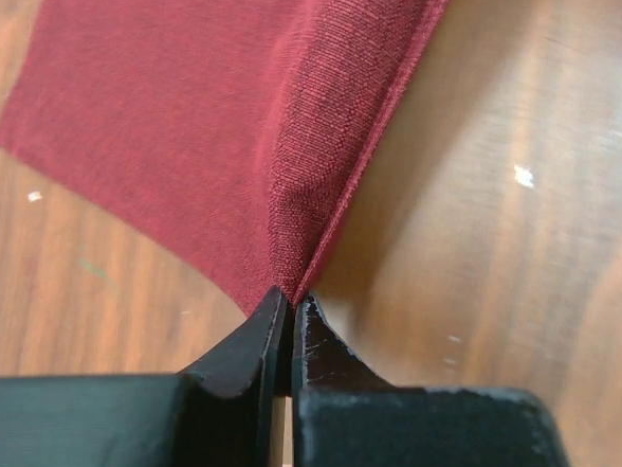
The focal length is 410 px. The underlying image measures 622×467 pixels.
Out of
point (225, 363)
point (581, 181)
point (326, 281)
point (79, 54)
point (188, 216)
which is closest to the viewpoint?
point (225, 363)

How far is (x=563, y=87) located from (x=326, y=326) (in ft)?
0.452

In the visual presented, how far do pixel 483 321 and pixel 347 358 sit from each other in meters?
0.106

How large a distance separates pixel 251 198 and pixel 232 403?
161mm

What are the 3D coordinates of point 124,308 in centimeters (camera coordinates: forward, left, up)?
(23.4, 10.6, -4.2)

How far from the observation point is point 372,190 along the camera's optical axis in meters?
0.186

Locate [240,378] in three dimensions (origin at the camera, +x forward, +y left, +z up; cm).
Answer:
(7.3, 1.2, -2.6)

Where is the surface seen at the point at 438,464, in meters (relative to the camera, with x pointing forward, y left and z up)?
(0.029, -0.009, -0.017)

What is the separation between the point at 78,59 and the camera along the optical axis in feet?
0.787

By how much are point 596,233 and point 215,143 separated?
17.3cm

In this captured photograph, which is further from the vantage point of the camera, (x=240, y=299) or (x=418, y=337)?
(x=240, y=299)

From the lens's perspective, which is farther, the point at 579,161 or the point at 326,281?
the point at 326,281

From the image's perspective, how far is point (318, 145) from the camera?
152 mm

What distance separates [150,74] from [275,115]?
0.087 meters

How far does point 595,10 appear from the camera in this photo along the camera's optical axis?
0.513 feet

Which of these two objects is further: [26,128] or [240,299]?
[26,128]

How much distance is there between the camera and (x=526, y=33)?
6.44 inches

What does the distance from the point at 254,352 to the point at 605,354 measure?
14.5 centimetres

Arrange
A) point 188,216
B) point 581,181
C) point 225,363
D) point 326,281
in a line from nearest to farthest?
point 225,363, point 581,181, point 326,281, point 188,216

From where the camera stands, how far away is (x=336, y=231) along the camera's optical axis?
16.5cm

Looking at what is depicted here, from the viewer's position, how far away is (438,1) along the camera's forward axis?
6.14 inches

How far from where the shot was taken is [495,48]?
0.548 feet

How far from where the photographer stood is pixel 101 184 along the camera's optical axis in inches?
9.32
